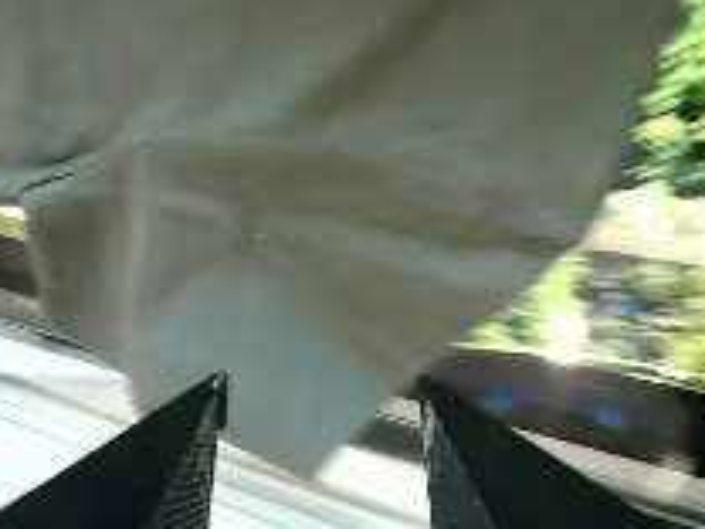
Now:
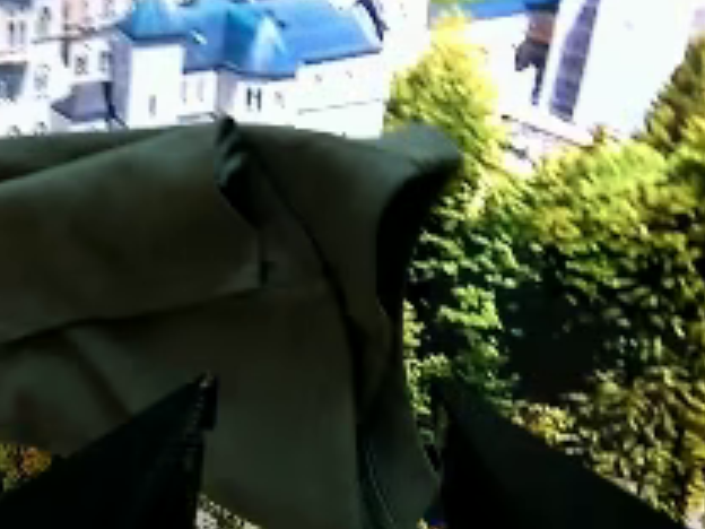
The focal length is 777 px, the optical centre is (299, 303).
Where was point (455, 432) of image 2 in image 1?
on the gripper
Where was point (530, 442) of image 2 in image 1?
on the gripper
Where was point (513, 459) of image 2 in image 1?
on the gripper
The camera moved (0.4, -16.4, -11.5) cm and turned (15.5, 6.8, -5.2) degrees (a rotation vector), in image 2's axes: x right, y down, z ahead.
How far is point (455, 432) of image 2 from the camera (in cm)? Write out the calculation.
Same point in image 1: it moves with the camera, so can't triangulate
Estimated depth ~ 14.3 cm
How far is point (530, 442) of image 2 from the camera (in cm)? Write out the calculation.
Same point in image 1: it moves with the camera, so can't triangulate
Estimated depth ~ 13.0 cm
